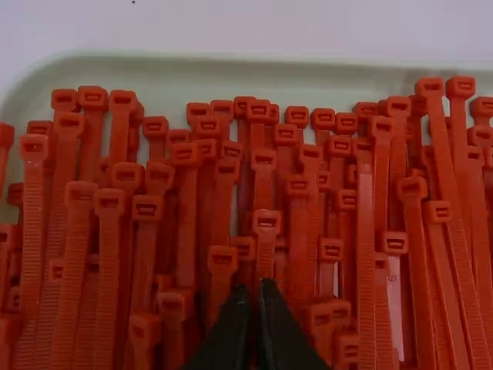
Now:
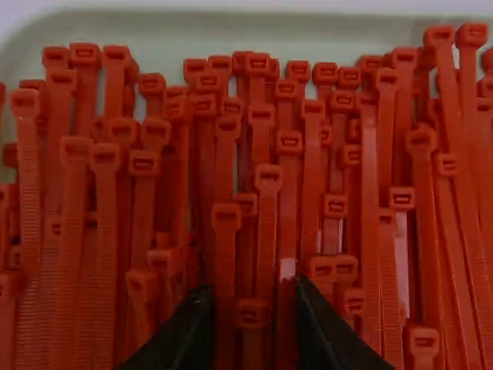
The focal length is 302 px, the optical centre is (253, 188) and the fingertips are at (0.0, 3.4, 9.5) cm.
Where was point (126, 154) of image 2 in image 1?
[130, 199]
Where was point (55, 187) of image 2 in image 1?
[58, 229]
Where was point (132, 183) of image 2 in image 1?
[134, 227]
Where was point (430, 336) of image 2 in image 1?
out of view
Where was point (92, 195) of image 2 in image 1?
[95, 238]
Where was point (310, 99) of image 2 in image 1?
[309, 143]
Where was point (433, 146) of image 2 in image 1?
[423, 194]
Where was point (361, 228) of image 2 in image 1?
[356, 273]
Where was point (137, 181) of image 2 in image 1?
[139, 225]
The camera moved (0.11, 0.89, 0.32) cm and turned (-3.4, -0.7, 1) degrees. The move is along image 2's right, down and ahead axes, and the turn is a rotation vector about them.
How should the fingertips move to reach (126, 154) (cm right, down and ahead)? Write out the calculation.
Match in image 1: (130, 199)
Lens distortion: small
Without the rotation = (130, 199) rotated by (3.4, 0.7, -1) degrees = (134, 183)
Disparity in y = 183 − 154 = 29 px
Pixels from centre = 183 − 188 = -5 px
Depth = (focal length × move down − pixels from centre × move ahead) ÷ disparity = (302 × 0.89 − (-5) × 0.32) ÷ 29 = (268.78 − (-1.6)) ÷ 29 = 270.38 ÷ 29 = 9.3 cm
Right of the camera = (x − centre x) × depth ÷ focal length = (126 − 253) × 9.3 ÷ 302 = -3.9 cm
Down from the camera = (y − centre y) × depth ÷ focal length = (154 − 188) × 9.3 ÷ 302 = -1.0 cm
Offset = (right, down, depth) − fingertips = (-3.9, -1.0, 9.3) − (0.0, 3.4, 9.5) = (-3.9, -4.4, -0.2) cm
Between the fingers? no
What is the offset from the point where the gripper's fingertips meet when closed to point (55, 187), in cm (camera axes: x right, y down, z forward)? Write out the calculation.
Match in image 1: (58, 229)
Lens distortion: small
Without the rotation = (58, 229) rotated by (3.4, 0.7, -1) degrees = (65, 214)
Disparity in y = 214 − 187 = 27 px
Pixels from centre = 214 − 188 = 26 px
Depth = (focal length × move down − pixels from centre × move ahead) ÷ disparity = (302 × 0.89 − 26 × 0.32) ÷ 27 = (268.78 − 8.32) ÷ 27 = 260.46 ÷ 27 = 9.6 cm
Right of the camera = (x − centre x) × depth ÷ focal length = (55 − 253) × 9.6 ÷ 302 = -6.3 cm
Down from the camera = (y − centre y) × depth ÷ focal length = (187 − 188) × 9.6 ÷ 302 = 0.0 cm
Offset = (right, down, depth) − fingertips = (-6.3, 0.0, 9.6) − (0.0, 3.4, 9.5) = (-6.3, -3.4, 0.1) cm
Between the fingers? no
